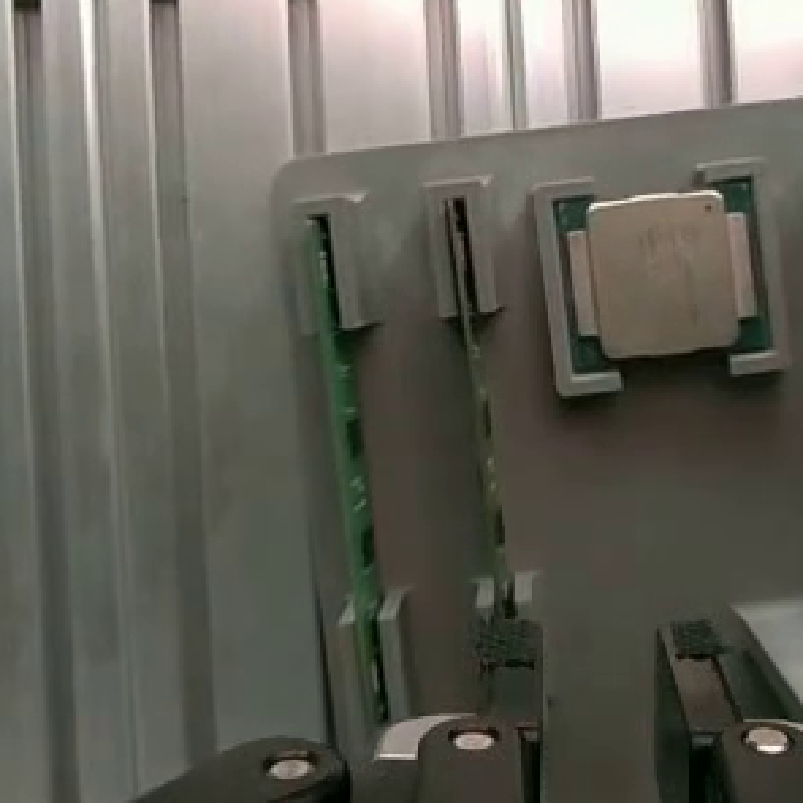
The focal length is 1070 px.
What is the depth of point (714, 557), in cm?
30.2
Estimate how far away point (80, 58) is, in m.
0.308
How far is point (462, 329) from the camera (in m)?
0.301
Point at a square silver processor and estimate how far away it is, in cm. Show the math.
Position in the image: (660, 245)
Edges: (653, 197), (672, 353)
Span in pixels = sqrt((672 - 653)**2 + (353 - 197)**2) = 157 px
Physical span ~ 4.2 cm
Depth = focal length * physical span / span in pixels = 1070 * 4.2 / 157 = 28.6 cm
